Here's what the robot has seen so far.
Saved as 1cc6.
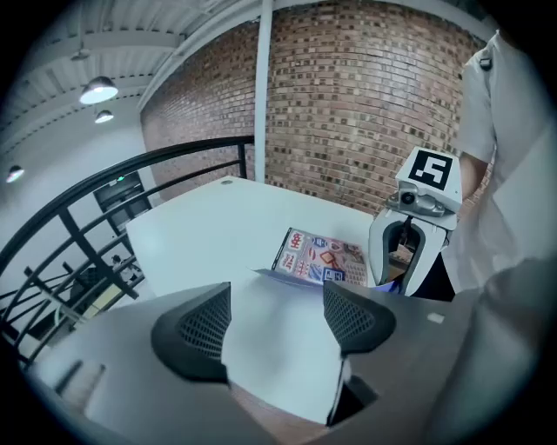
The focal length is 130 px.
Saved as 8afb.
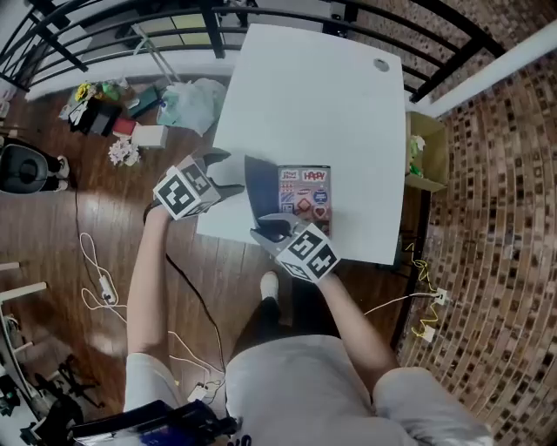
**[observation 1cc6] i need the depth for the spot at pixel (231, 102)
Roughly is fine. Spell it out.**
Forty-five inches

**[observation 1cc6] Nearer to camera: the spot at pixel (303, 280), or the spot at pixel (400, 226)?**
The spot at pixel (400, 226)

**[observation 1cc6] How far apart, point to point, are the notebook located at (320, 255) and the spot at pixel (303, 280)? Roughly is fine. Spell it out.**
Three inches

